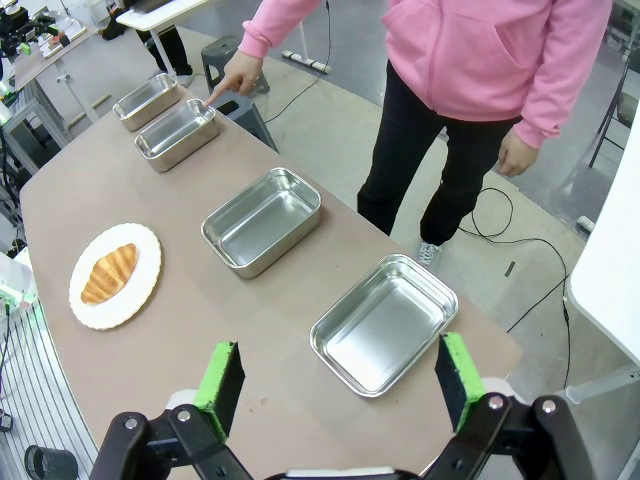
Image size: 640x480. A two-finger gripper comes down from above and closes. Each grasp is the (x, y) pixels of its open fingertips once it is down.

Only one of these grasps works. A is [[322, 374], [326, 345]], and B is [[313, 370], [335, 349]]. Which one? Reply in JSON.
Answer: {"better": "B", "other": "slips"}

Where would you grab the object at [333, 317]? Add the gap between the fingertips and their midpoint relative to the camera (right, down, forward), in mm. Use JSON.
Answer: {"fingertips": [[349, 280], [375, 306]], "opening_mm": 55, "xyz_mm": [59, 65, 512]}

